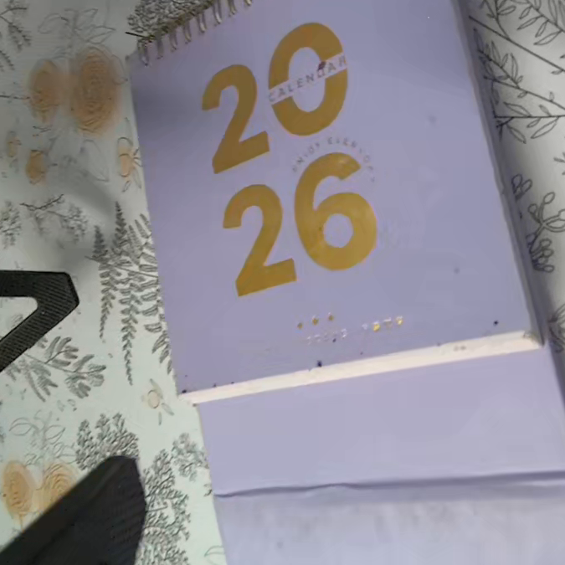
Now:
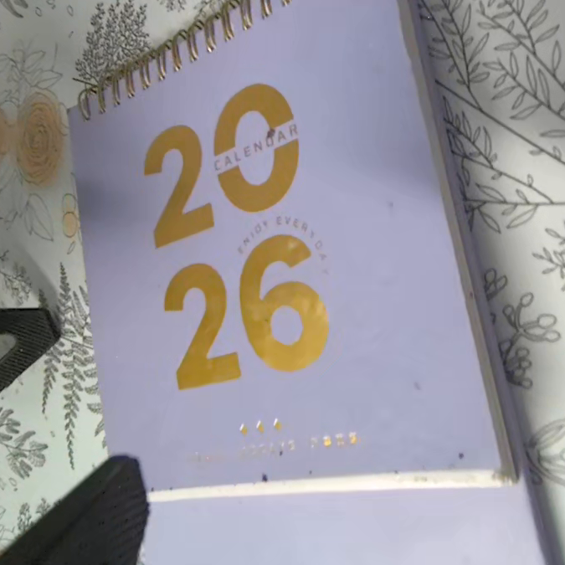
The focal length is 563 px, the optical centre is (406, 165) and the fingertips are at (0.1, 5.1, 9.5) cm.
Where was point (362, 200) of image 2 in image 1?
[407, 117]
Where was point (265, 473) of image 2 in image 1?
[320, 360]
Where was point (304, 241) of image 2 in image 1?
[353, 157]
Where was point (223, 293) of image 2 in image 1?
[278, 208]
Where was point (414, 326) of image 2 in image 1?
[454, 221]
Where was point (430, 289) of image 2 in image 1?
[468, 188]
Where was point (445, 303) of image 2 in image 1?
[482, 201]
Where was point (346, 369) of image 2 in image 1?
[394, 263]
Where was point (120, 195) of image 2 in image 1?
[179, 130]
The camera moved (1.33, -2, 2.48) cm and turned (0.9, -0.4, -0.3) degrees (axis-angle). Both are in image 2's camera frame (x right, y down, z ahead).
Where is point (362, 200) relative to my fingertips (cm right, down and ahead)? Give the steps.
Match in image 1: (407, 117)
Lens distortion: small, but non-square pixels can throw off triangulation
Estimated depth ≈ 15.3 cm
Right of the camera = (x - centre x) · depth / focal length = (362 - 406) · 15.3 / 563 = -1.2 cm
Down from the camera = (y - centre y) · depth / focal length = (200 - 165) · 15.3 / 563 = 1.0 cm
From the fingertips = (right, down, depth) - fingertips = (-1.2, 1.0, 15.3) - (0.1, 5.1, 9.5) = (-1.3, -4.1, 5.8) cm
Is that point where the fingertips would close? no
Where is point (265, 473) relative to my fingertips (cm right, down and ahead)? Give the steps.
Match in image 1: (320, 360)
Lens distortion: small
Without the rotation = (320, 360) rotated by (-0.9, 0.4, 0.3) degrees = (323, 369)
Shift in y = 369 - 473 = -104 px
Pixels from centre = 369 - 165 = 204 px
Depth = (focal length · move down - pixels from centre · move ahead) / shift = (563 · (-2) - 204 · 2.48) / (-104) = (-1126 - 505.92) / (-104) = -1631.92 / (-104) = 15.7 cm
Right of the camera ≈ -4.0 cm
Down from the camera ≈ 8.0 cm
From the fingertips = (right, down, depth) - fingertips = (-4.0, 8.0, 15.7) - (0.1, 5.1, 9.5) = (-4.1, 2.9, 6.2) cm
Is that point where the fingertips would close? no
